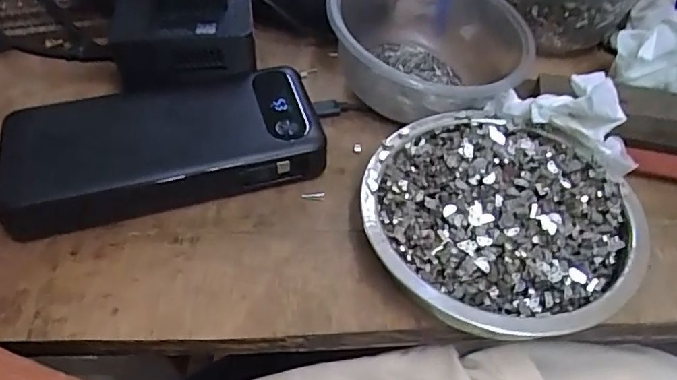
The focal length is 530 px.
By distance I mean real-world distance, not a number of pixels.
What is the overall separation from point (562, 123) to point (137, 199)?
0.211 m

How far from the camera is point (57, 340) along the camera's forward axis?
22.1 centimetres

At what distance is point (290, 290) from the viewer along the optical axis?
23.8 cm

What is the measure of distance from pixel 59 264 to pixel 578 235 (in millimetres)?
232

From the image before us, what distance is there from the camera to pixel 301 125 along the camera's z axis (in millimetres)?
273

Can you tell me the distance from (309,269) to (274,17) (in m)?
0.194

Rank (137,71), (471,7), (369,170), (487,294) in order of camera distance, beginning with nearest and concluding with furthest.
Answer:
(487,294) → (369,170) → (137,71) → (471,7)

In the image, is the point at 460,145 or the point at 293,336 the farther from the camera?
the point at 460,145

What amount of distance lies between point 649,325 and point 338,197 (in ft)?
0.502

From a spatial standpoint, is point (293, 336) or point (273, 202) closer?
point (293, 336)

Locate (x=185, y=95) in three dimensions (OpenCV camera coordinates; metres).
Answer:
(-0.084, -0.052, 0.294)

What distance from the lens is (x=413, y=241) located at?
23.7 centimetres

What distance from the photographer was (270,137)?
0.268 m

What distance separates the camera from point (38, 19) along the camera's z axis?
359 millimetres

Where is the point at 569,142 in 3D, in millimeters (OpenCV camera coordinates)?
(115, -24, 266)

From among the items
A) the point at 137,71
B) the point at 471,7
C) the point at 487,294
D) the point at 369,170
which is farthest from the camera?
the point at 471,7

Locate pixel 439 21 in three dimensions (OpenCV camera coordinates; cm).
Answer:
(7.2, -12.0, 37.8)

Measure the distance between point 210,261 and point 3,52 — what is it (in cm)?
21.5

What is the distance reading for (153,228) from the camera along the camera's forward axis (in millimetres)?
260

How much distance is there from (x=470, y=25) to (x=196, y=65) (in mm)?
182

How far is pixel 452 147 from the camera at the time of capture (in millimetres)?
268

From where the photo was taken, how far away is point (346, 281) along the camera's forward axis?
9.49 inches
